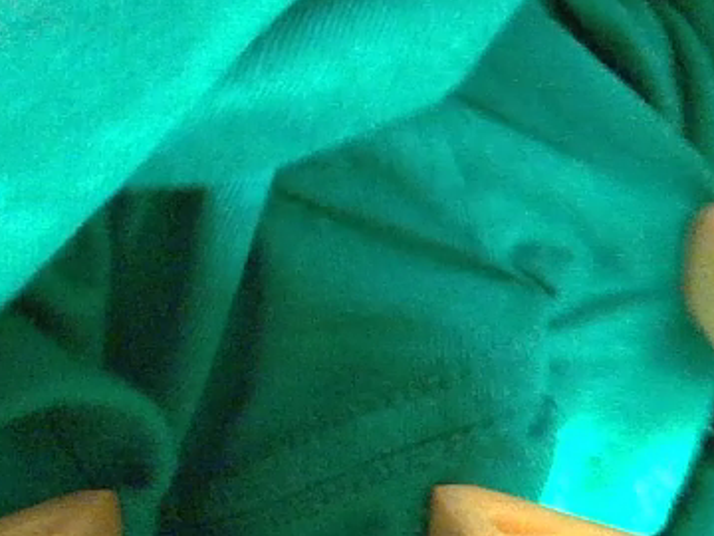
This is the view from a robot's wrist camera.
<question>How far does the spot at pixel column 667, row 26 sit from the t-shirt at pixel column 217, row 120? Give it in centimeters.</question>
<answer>7.1</answer>
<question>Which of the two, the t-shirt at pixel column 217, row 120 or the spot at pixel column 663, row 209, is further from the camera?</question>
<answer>spot at pixel column 663, row 209</answer>
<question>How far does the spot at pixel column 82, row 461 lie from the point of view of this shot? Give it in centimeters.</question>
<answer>8.2</answer>
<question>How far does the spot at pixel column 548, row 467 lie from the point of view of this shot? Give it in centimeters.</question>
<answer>9.7</answer>
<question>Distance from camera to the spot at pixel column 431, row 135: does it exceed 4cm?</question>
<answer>Yes</answer>
